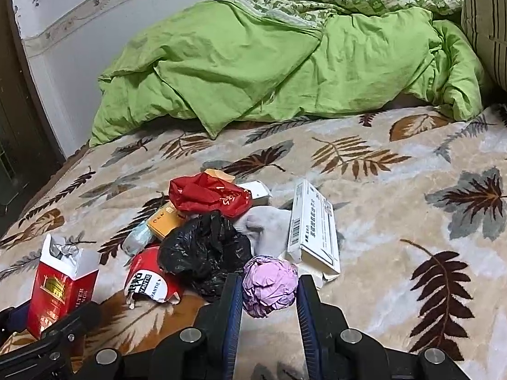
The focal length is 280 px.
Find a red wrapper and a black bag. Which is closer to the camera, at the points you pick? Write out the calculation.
Red wrapper: at (202, 192), depth ≈ 26.4 cm
Black bag: at (202, 250), depth ≈ 24.0 cm
Depths: 24.0 < 26.4
Closer to the camera: black bag
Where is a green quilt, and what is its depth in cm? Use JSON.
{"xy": [280, 49], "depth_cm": 55.7}
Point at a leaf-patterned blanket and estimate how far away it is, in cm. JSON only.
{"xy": [480, 246], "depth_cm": 22.5}
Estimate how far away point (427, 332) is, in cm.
17.6
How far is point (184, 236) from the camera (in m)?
0.238
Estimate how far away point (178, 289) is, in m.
0.252
